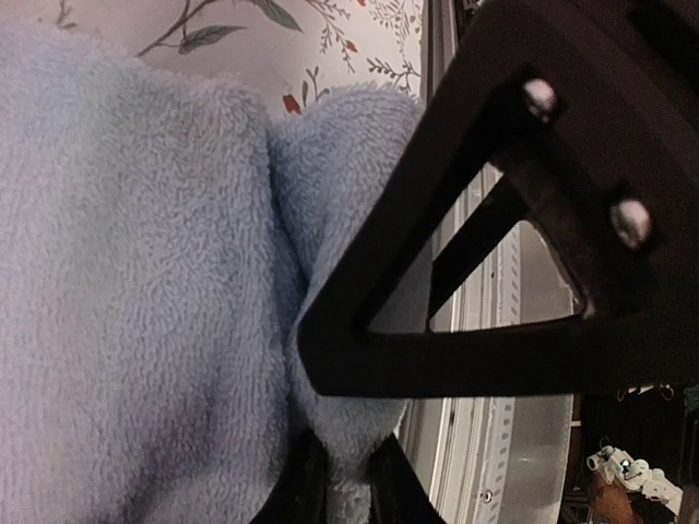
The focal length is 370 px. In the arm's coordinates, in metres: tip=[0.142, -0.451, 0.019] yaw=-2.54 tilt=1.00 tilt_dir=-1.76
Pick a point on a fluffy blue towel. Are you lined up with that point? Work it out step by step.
Fluffy blue towel: pixel (176, 224)
Where the gripper would land if lowered straight down: (297, 430)
Gap right in the picture ≈ -0.044 m
Gap up in the picture ≈ 0.057 m
Picture right, in the arm's axes = (cos(yaw), sin(yaw)) = (cos(-2.54), sin(-2.54)) = (-0.824, -0.566)
Picture up, in the arm's axes = (-sin(yaw), cos(yaw)) = (0.566, -0.824)
Move = gap right × picture right + gap up × picture up = -0.044 × (-0.824, -0.566) + 0.057 × (0.566, -0.824) = (0.069, -0.022) m
Goal = tip + move = (0.142, -0.451) + (0.069, -0.022) = (0.211, -0.473) m
Distance to move = √(0.069² + (-0.022)²) = 0.072 m
Lined up (within 0.02 m)? 0.072 ≥ 0.02, so no
